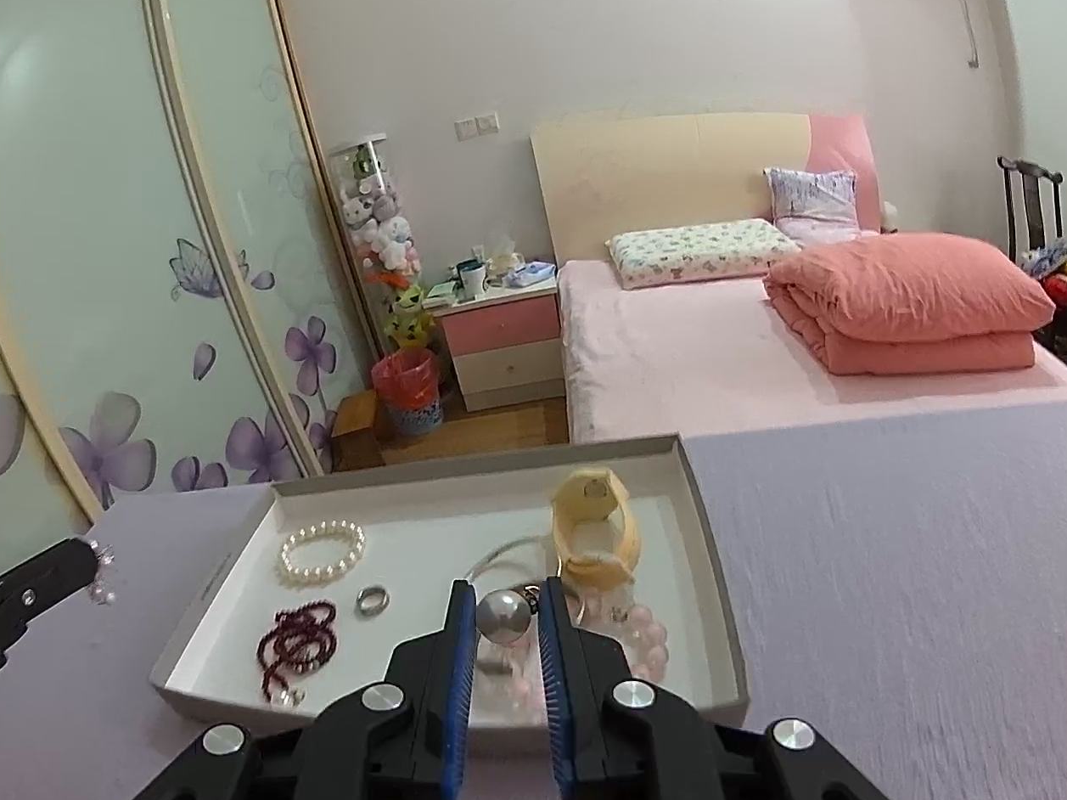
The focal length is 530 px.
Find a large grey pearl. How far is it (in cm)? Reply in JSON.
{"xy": [501, 616], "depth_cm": 12.5}
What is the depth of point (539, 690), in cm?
23.6
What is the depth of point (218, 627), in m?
0.32
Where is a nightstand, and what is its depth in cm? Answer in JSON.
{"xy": [501, 335], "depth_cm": 194.4}
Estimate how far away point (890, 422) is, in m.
0.35
